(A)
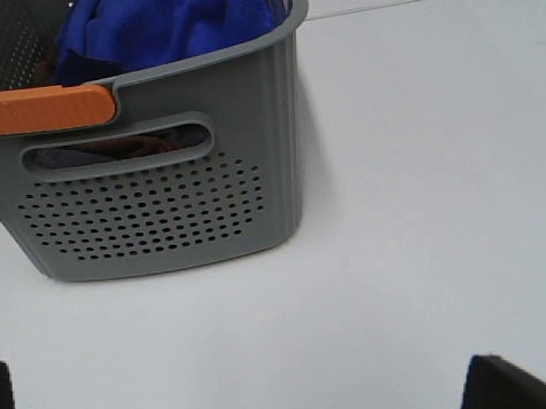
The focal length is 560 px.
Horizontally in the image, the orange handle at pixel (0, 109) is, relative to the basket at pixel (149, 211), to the left.
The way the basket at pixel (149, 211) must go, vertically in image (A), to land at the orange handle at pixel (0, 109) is up.
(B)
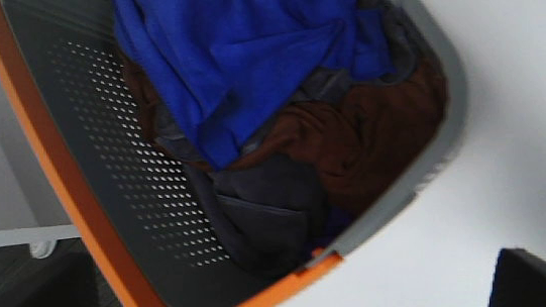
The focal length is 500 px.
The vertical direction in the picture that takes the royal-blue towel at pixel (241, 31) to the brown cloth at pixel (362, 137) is down.
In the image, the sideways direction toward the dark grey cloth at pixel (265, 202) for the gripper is left.
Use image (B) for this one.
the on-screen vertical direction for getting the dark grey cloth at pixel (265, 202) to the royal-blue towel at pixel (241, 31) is up
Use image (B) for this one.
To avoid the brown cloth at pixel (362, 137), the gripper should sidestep left.
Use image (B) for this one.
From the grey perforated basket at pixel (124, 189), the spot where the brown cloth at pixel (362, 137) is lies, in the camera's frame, 8in right, 2in up and 1in forward.
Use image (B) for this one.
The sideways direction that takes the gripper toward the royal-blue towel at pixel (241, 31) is left.
